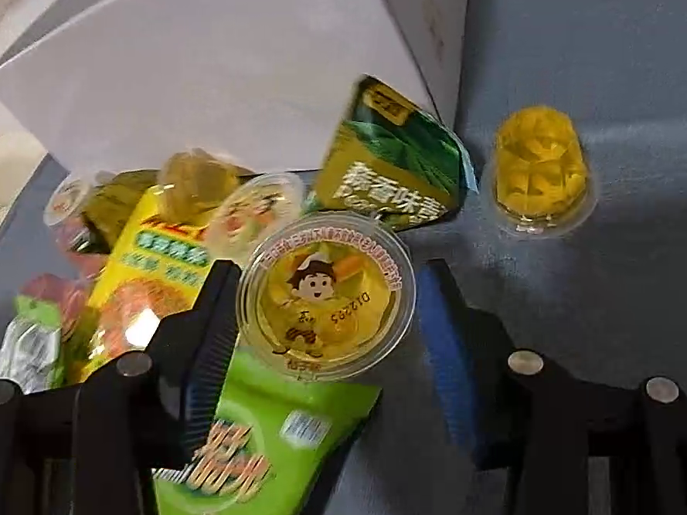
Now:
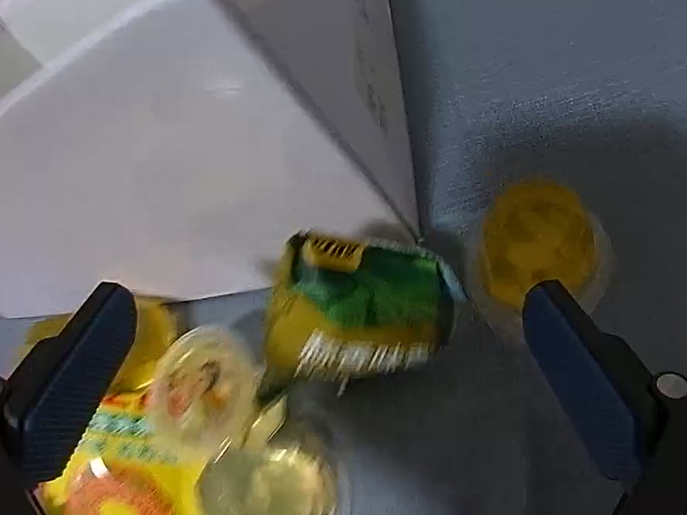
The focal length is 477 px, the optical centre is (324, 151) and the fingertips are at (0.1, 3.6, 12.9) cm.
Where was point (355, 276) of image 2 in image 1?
[397, 129]
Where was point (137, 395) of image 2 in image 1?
[198, 228]
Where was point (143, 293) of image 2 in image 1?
[220, 159]
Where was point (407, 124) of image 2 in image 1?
[462, 73]
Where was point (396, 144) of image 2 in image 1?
[447, 75]
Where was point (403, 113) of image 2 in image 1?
[459, 62]
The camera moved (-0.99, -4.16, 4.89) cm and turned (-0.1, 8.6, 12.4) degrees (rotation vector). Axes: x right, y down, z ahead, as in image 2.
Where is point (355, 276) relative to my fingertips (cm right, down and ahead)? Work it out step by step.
In image 1: (397, 129)
Lens distortion: small
Without the rotation = (397, 129) rotated by (0.1, -8.6, -12.4) degrees = (319, 121)
Parallax in y = 121 − 276 = -155 px
Pixels from centre = 121 − 151 = -30 px
Depth = (focal length × move down − pixels from centre × move ahead) ÷ parallax = (477 × (-4.16) − (-30) × 4.89) ÷ (-155) = (-1984.32 − (-146.7)) ÷ (-155) = -1837.62 ÷ (-155) = 11.9 cm
Right of the camera = (x − centre x) × depth ÷ focal length = (355 − 324) × 11.9 ÷ 477 = 0.8 cm
Down from the camera = (y − centre y) × depth ÷ focal length = (276 − 151) × 11.9 ÷ 477 = 3.1 cm
Offset = (right, down, depth) − fingertips = (0.8, 3.1, 11.9) − (0.1, 3.6, 12.9) = (0.7, -0.5, -1.0) cm
Between the fingers? yes
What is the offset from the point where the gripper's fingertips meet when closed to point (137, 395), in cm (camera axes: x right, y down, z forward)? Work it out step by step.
In image 1: (198, 228)
Lens distortion: too large to triangulate
Depth by eye ≈ 15.4 cm
Right of the camera ≈ -7.1 cm
Down from the camera ≈ 9.3 cm
Offset = (right, down, depth) − fingertips = (-7.1, 9.3, 15.4) − (0.1, 3.6, 12.9) = (-7.2, 5.7, 2.5) cm
Between the fingers? no
